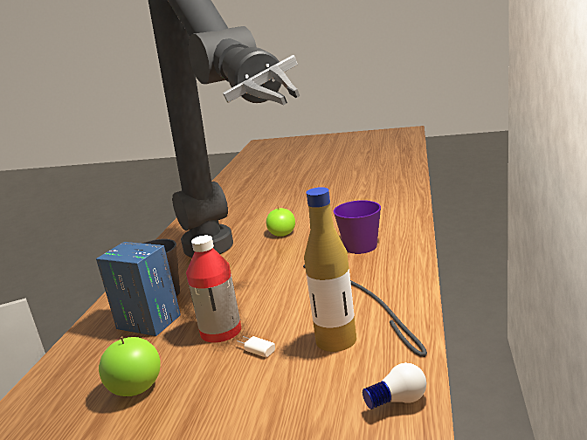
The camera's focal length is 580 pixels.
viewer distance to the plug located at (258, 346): 82.6 cm
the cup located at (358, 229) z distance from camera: 106.4 cm
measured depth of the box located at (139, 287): 88.9 cm
